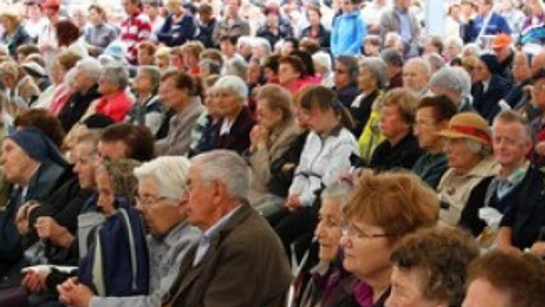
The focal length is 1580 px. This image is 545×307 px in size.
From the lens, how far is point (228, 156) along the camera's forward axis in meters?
5.98

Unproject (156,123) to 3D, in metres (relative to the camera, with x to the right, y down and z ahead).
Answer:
(-0.87, -0.23, 12.04)

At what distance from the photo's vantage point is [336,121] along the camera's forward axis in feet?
31.3

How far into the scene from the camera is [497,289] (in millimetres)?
3822

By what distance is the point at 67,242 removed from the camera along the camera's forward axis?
24.2 feet

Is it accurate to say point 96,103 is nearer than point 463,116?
No

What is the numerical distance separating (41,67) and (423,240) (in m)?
11.2

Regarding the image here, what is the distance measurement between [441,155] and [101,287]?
2699 mm

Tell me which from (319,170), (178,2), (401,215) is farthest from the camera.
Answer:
(178,2)

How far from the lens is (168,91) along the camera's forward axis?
11.6 meters

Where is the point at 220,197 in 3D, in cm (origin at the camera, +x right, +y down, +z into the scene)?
(-19, 16, 590)

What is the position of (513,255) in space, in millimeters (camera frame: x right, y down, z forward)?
(598, 253, 3881)

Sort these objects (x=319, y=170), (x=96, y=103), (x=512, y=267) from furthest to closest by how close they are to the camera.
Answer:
1. (x=96, y=103)
2. (x=319, y=170)
3. (x=512, y=267)

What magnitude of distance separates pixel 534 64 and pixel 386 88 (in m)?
1.24

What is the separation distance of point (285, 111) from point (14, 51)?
34.8 feet

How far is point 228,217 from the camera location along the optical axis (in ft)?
19.1

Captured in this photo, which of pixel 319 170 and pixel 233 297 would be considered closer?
pixel 233 297

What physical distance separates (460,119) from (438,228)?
11.1ft

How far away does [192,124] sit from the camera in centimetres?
1145

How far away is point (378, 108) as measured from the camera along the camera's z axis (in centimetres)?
1002

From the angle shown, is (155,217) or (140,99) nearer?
(155,217)

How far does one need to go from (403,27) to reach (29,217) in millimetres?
11827

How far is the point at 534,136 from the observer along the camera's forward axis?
8.33m
